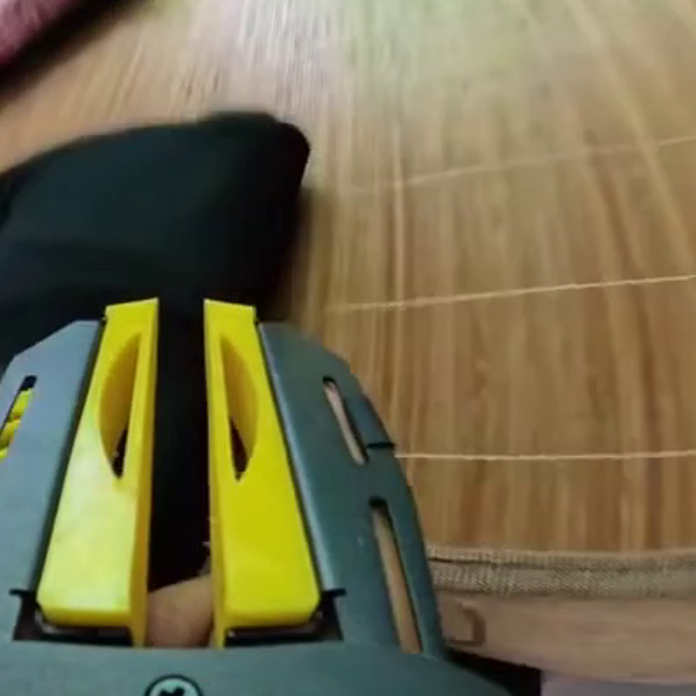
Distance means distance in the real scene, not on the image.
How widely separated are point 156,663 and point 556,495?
194 mm

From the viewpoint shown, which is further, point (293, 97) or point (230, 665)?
point (293, 97)

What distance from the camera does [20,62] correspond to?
2.423ft

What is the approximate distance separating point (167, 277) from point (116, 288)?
0.031 m

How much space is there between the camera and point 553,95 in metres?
0.275

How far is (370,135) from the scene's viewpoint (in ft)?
1.037

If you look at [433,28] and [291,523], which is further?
[433,28]

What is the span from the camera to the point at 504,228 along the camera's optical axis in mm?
258

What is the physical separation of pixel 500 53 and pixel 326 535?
13.34 inches

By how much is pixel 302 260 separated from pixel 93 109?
1.428 feet

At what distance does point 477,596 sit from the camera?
19.9 centimetres

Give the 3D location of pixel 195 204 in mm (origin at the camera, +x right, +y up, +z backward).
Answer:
(-80, 79, -249)

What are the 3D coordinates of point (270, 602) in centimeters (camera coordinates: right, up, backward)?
(-0.9, -3.5, -6.3)

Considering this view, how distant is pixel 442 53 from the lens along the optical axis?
321 mm

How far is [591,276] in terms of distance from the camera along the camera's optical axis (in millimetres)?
232

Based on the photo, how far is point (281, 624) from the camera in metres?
0.063

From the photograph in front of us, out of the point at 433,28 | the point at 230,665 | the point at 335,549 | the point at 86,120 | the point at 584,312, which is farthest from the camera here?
the point at 86,120

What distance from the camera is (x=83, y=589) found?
0.055 m

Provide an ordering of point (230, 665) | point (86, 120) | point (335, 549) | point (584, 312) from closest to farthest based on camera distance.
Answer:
1. point (230, 665)
2. point (335, 549)
3. point (584, 312)
4. point (86, 120)

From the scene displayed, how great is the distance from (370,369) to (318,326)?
0.136 feet

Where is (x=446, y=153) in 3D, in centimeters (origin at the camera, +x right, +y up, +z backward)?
(6.4, 11.5, -28.9)

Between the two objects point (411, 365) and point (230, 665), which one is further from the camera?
point (411, 365)

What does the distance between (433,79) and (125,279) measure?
24.6cm
